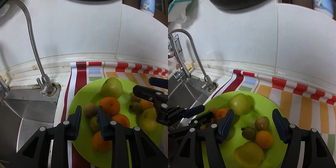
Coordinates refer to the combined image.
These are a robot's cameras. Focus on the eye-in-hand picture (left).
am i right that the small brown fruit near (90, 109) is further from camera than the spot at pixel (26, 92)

no

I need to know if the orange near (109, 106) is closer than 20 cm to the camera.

yes

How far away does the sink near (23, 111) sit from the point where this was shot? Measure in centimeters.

Maybe 18.8 cm.

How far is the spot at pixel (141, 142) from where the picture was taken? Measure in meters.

Depth: 0.039 m.

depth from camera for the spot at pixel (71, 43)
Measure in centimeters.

It's about 22.7 cm away.

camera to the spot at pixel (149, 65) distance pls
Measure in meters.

Its depth is about 0.241 m.

